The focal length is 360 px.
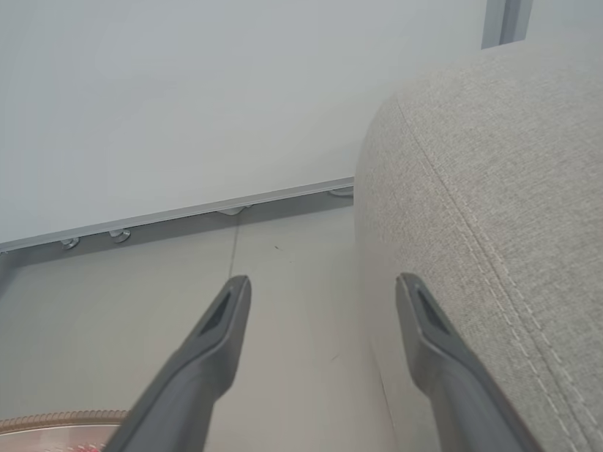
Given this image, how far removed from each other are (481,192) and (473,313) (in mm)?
59

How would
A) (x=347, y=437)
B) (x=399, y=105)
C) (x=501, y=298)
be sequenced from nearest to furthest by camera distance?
(x=501, y=298) < (x=399, y=105) < (x=347, y=437)

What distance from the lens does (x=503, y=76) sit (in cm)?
22.9

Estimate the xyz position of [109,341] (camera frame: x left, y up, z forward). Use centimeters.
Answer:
(29.6, -17.8, 56.3)

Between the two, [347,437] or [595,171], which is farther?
[347,437]

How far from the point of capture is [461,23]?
51.2cm

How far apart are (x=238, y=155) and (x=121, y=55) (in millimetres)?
219

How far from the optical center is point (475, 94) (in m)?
0.225

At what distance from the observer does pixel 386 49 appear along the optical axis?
1.732 feet

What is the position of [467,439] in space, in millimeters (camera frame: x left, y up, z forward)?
(-29, -38, 62)

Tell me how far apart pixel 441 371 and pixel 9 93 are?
665 mm

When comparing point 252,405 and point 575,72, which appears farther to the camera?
point 252,405

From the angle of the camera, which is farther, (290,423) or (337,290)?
(337,290)

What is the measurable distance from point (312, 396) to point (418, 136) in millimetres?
341

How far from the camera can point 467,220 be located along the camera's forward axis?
0.166m

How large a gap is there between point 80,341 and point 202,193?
1.010 ft

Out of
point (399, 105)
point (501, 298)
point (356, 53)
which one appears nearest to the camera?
point (501, 298)

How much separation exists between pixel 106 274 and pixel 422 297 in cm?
70.9

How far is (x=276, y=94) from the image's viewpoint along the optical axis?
560 millimetres

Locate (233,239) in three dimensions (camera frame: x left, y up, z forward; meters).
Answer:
(0.128, -0.026, 0.680)

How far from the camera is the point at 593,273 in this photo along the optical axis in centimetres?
11.8

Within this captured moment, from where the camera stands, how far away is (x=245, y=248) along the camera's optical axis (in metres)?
0.655

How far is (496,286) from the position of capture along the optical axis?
140 mm
